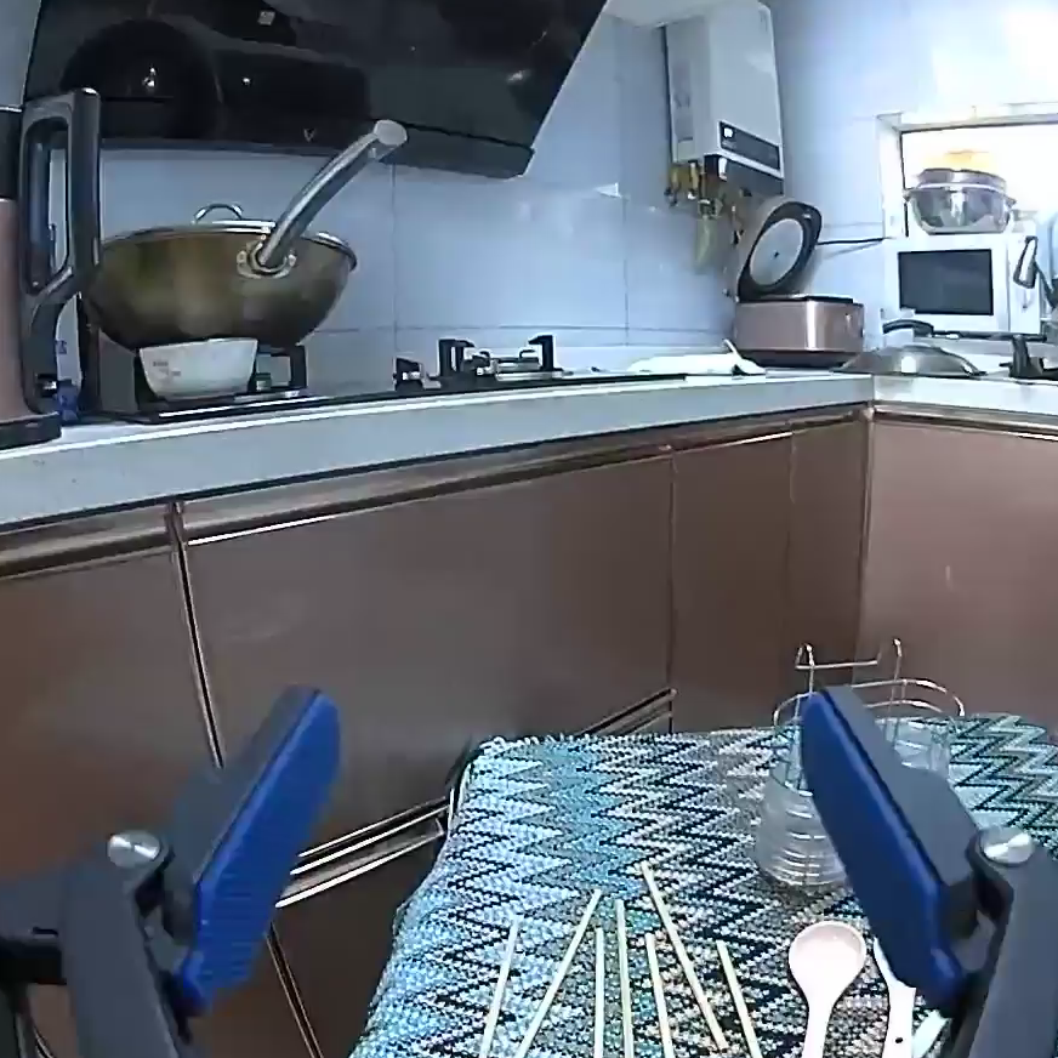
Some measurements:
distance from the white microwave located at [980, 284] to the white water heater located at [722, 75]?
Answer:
Approximately 78.9 cm.
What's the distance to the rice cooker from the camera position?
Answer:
Approximately 168.2 cm.
